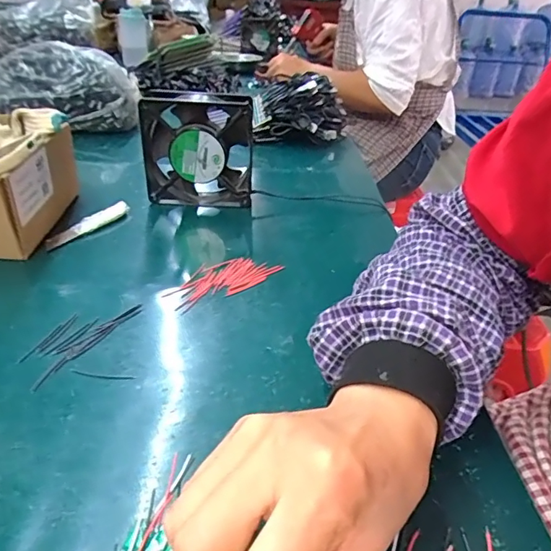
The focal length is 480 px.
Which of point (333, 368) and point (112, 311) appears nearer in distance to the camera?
point (333, 368)

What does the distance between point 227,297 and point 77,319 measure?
12.2 centimetres

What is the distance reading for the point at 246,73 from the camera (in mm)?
1261

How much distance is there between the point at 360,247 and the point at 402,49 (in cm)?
62.3

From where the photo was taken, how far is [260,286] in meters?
0.426

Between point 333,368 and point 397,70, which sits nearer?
point 333,368

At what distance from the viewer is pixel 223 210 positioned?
565mm

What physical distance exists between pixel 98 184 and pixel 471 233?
435 millimetres

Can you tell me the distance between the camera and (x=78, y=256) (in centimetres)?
45.8

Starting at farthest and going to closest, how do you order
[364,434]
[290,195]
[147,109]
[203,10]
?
[203,10], [290,195], [147,109], [364,434]

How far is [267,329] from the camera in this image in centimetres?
37.7

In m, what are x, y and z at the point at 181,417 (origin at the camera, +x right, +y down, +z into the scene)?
(-0.060, 0.090, 0.301)

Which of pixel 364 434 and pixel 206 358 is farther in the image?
pixel 206 358

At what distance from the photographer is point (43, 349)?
349 mm

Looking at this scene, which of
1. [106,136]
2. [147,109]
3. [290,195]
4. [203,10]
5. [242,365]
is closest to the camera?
[242,365]

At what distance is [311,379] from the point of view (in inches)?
13.05

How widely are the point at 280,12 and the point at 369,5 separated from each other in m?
1.113

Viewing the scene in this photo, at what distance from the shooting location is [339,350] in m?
0.286

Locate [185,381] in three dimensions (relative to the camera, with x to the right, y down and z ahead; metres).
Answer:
(-0.062, 0.073, 0.326)

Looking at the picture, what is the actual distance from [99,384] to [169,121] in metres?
0.312

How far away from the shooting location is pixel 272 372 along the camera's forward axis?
337 millimetres

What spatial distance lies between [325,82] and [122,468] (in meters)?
0.687

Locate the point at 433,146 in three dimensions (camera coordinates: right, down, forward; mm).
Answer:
(388, -317, 1165)
